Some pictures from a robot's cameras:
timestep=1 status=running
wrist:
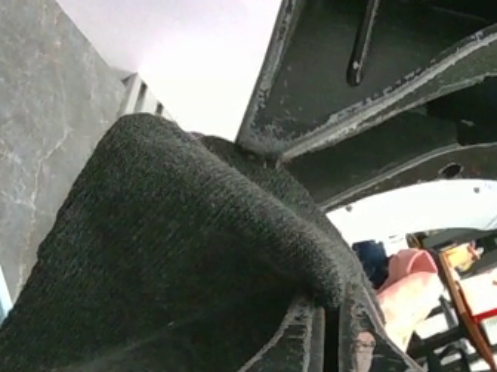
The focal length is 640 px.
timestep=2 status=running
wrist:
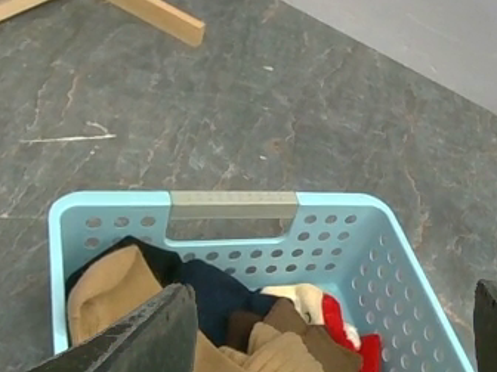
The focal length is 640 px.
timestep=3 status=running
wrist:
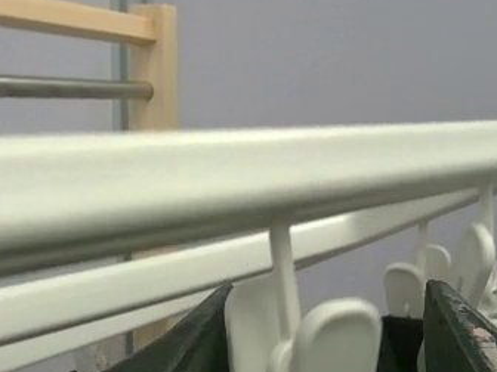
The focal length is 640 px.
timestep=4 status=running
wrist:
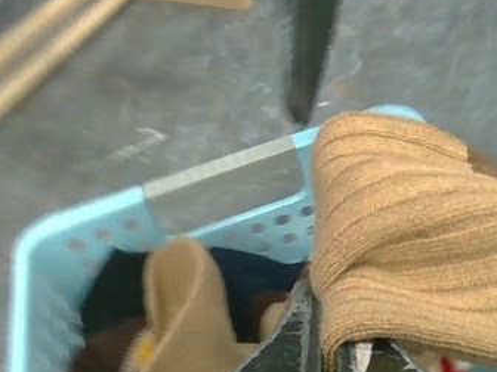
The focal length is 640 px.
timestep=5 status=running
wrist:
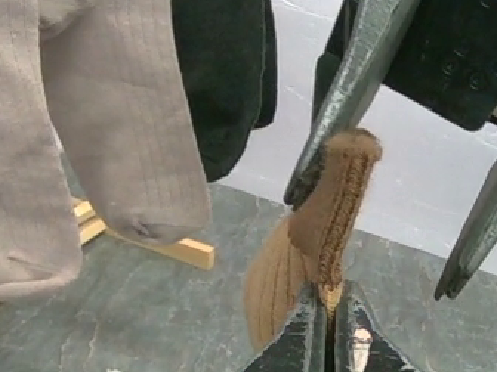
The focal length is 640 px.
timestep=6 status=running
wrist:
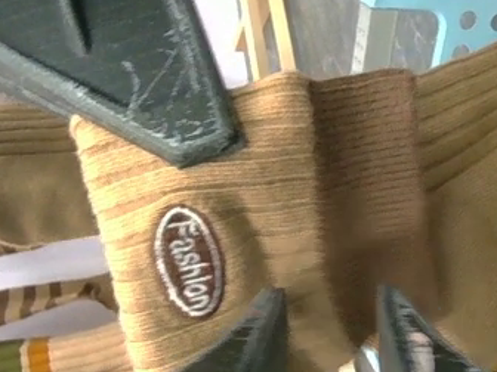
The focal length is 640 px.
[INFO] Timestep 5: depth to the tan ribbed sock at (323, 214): 125 mm
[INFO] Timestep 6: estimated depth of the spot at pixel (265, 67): 601 mm
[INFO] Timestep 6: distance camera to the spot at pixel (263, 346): 104 mm
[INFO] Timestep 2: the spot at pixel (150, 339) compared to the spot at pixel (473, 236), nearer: the spot at pixel (150, 339)
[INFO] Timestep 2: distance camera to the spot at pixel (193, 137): 556 mm
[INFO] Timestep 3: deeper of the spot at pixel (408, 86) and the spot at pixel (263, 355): the spot at pixel (408, 86)
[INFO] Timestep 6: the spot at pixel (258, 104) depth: 136 mm
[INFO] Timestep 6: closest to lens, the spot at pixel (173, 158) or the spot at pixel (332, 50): the spot at pixel (173, 158)
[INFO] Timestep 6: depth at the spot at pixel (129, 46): 138 mm
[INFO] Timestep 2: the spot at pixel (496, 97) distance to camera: 754 mm
